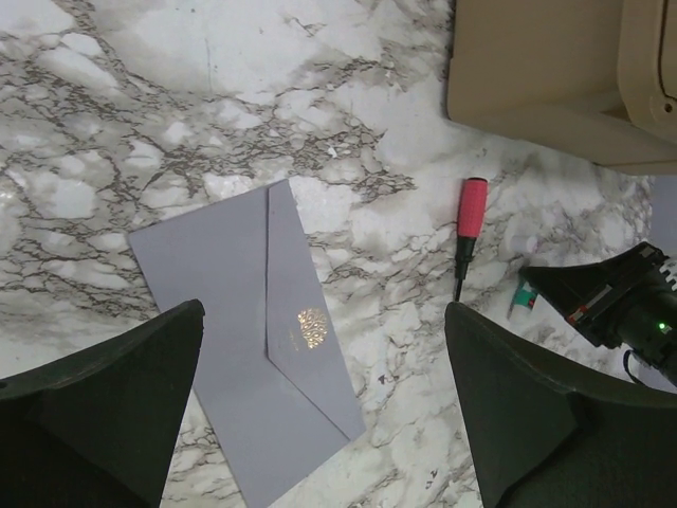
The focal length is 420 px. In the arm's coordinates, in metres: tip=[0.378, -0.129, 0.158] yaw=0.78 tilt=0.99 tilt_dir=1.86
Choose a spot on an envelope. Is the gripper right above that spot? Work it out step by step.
Envelope: pixel (227, 275)
Spot straight below the gripper: (201, 279)
Offset right in the image ≈ 0.018 m
Offset up in the image ≈ 0.002 m
Image right, in the arm's axes = (cos(yaw), sin(yaw)) = (cos(0.78), sin(0.78)) = (0.711, 0.703)
Image up, in the arm's axes = (-sin(yaw), cos(yaw)) = (-0.703, 0.711)
Move = offset right × image right + offset up × image up = 0.018 × (0.711, 0.703) + 0.002 × (-0.703, 0.711) = (0.011, 0.014) m
Goal = tip + move = (0.378, -0.129) + (0.011, 0.014) = (0.389, -0.115) m
Length of the move = √(0.011² + 0.014²) = 0.018 m
Lined up (within 0.02 m)? 0.018 < 0.02, so yes
